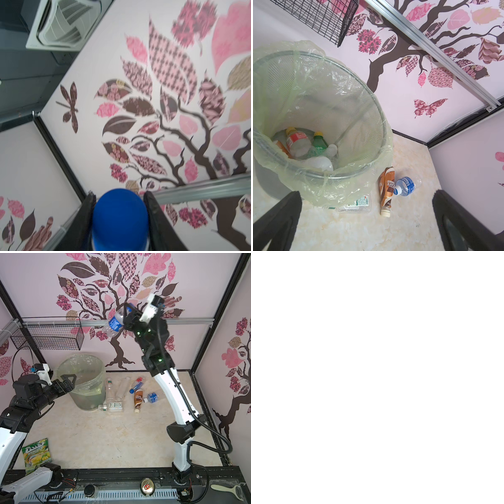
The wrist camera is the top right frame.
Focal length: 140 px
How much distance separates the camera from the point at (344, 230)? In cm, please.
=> Maybe 42.2 cm.
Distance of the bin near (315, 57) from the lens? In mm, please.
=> I'd estimate 295 mm.
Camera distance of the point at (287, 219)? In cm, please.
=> Approximately 8.0 cm.
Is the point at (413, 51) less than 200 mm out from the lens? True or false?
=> False.
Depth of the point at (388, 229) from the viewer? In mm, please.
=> Its depth is about 510 mm.
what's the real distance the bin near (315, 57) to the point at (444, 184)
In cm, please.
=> Around 93.5 cm, point to point.
